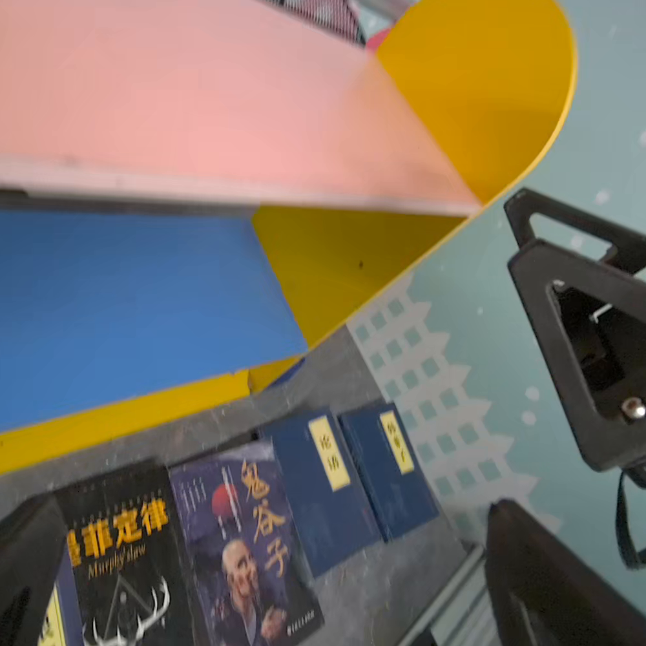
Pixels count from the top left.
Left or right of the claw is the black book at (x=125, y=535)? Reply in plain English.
For alignment with the black book at (x=125, y=535), the direction of travel is left.
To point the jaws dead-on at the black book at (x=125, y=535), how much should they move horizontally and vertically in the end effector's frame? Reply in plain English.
The alignment correction needed for the black book at (x=125, y=535) in the gripper's own frame is 0.148 metres left and 0.342 metres down.
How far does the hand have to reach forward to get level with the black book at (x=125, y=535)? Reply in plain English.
The approach depth from the fingertips to the black book at (x=125, y=535) is about 0.231 metres.
